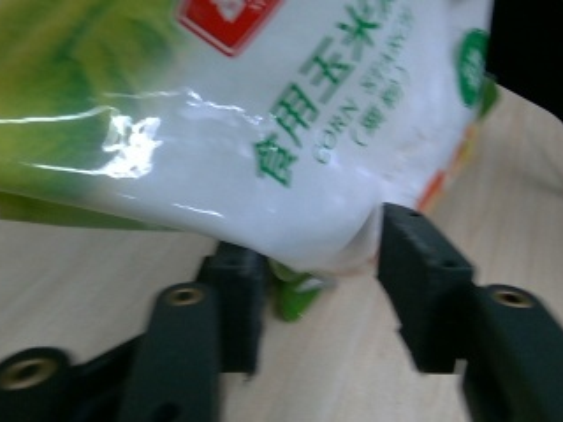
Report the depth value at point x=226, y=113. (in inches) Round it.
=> 3 inches
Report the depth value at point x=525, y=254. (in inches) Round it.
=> 9 inches
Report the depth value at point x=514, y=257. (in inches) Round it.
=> 9 inches
